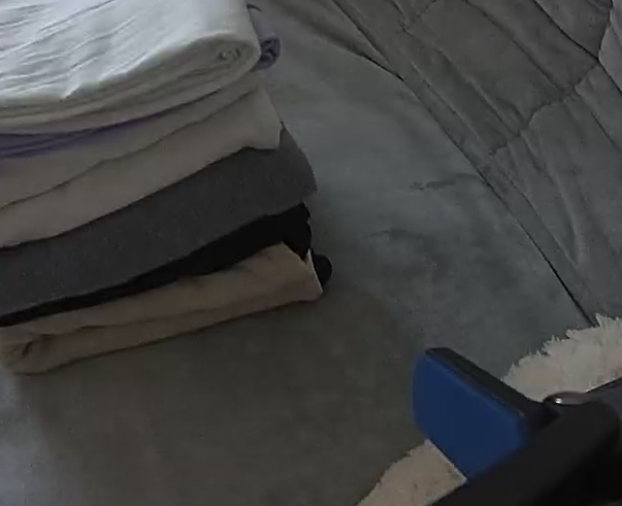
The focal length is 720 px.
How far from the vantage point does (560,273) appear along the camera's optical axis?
38.7 centimetres

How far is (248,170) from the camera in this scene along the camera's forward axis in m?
0.339

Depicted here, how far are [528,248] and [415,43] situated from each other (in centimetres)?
19.0

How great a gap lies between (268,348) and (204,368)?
0.097ft

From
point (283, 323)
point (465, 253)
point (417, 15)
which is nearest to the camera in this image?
point (283, 323)

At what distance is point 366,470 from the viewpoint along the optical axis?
0.278 meters

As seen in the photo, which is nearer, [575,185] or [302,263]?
[302,263]

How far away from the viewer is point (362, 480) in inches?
10.81

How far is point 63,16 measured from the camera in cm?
29.0

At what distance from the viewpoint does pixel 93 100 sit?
260 millimetres

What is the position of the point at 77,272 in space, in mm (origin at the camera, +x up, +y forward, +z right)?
(-9, 302, -101)

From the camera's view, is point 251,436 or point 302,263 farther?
point 302,263

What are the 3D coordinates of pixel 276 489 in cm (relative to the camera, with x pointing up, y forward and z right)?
(-9.1, 26.8, -1.1)

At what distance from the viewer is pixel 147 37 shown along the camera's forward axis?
26.6 centimetres

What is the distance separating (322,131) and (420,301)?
13.7 centimetres

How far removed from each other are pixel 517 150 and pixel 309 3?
0.212 m

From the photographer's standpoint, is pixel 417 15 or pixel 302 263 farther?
pixel 417 15

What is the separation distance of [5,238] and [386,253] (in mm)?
185

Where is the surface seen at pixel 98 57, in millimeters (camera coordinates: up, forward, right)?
(76, 265, -82)

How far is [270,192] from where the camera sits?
13.34 inches

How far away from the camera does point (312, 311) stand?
1.083 ft

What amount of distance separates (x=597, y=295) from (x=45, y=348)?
283 millimetres

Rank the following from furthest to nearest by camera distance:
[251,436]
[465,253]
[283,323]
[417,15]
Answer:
1. [417,15]
2. [465,253]
3. [283,323]
4. [251,436]
